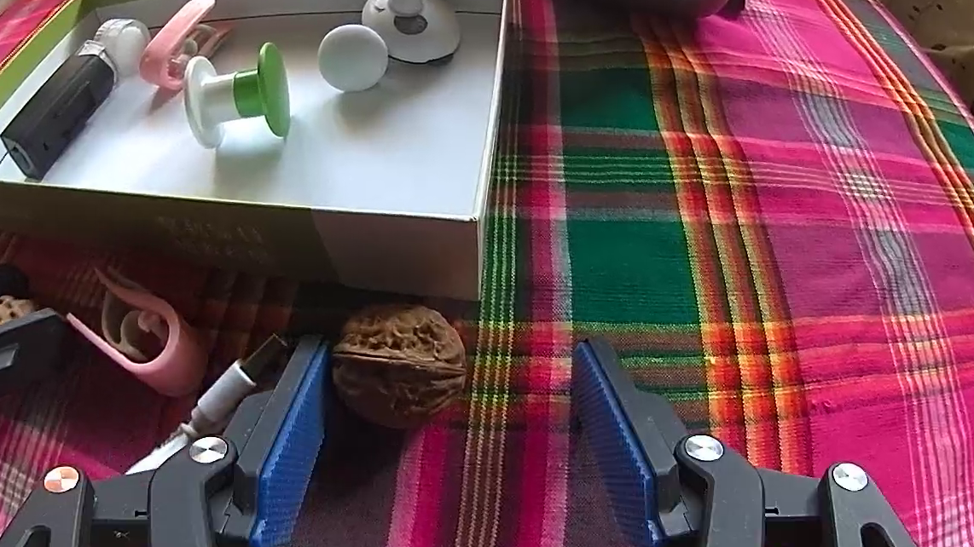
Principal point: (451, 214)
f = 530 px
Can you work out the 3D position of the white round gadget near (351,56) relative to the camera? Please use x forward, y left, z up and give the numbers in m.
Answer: 0.181, 0.035, 0.057
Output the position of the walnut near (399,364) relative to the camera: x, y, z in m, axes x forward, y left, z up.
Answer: 0.105, 0.010, -0.031
